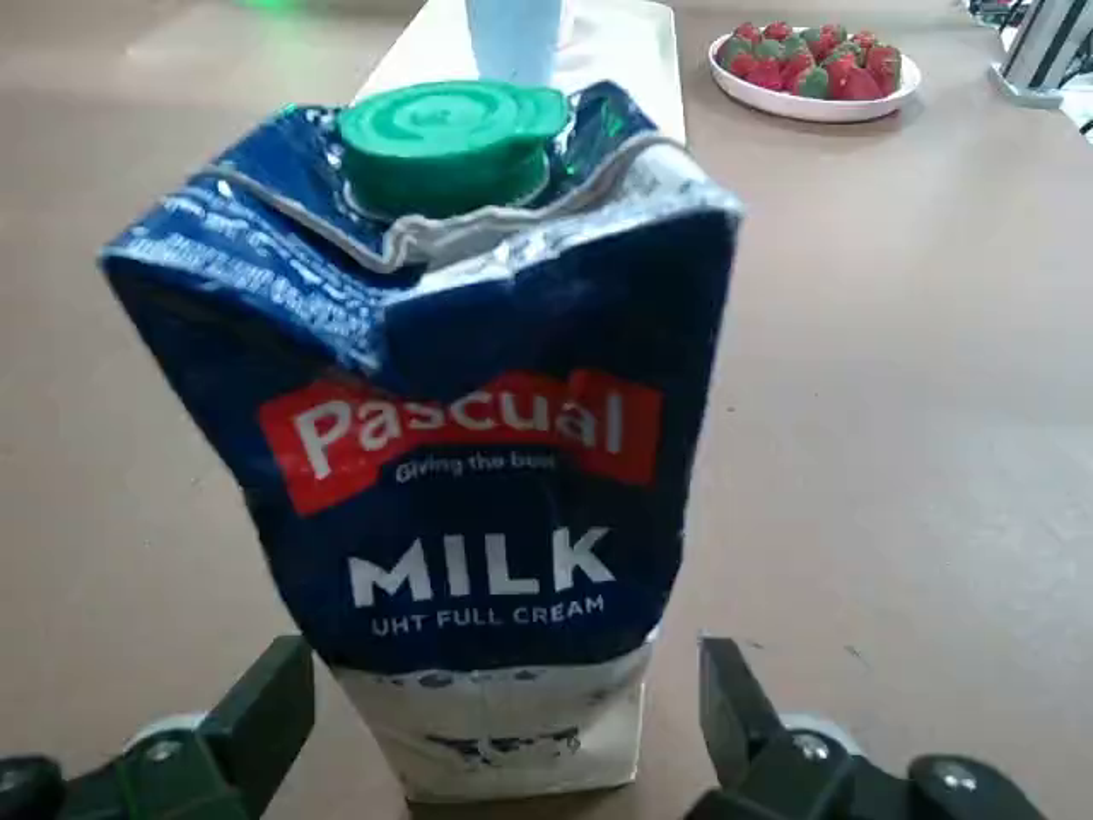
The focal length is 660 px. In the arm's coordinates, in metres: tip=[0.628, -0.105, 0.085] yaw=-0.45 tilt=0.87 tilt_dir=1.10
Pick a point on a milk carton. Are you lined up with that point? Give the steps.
Milk carton: at (470, 445)
Going straight down, the gripper lands at: (512, 644)
Offset right in the picture ≈ -0.005 m
Offset up in the picture ≈ -0.004 m
Picture right, in the arm's axes = (cos(yaw), sin(yaw)) = (cos(-0.45), sin(-0.45)) = (0.900, -0.435)
Picture up, in the arm's axes = (-sin(yaw), cos(yaw)) = (0.435, 0.900)
Move = offset right × picture right + offset up × picture up = -0.005 × (0.900, -0.435) + (-0.004) × (0.435, 0.900) = (-0.006, -0.001) m
Goal = tip + move = (0.628, -0.105) + (-0.006, -0.001) = (0.622, -0.106) m
Length of the move = √((-0.006)² + (-0.001)²) = 0.006 m
Lined up (within 0.02 m)? 0.006 < 0.02, so yes
